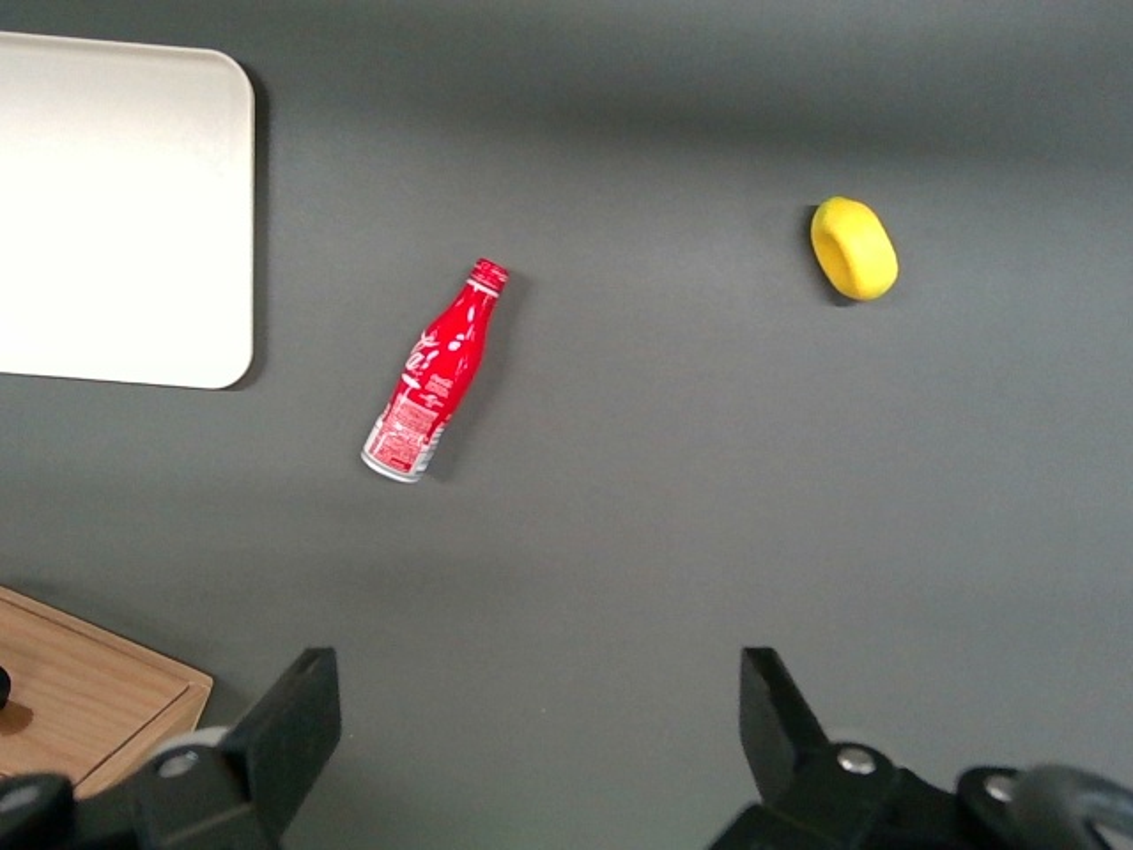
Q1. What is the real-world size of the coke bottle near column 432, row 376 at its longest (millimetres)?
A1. 190 mm

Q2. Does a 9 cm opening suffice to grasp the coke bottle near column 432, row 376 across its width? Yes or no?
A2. yes

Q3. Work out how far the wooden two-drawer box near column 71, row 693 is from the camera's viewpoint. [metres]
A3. 0.52 m

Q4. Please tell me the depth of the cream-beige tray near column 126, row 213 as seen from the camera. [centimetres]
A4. 55 cm

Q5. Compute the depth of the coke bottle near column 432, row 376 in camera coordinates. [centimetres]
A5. 53 cm

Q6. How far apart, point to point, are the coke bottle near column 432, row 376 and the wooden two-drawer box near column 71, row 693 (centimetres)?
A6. 37 cm

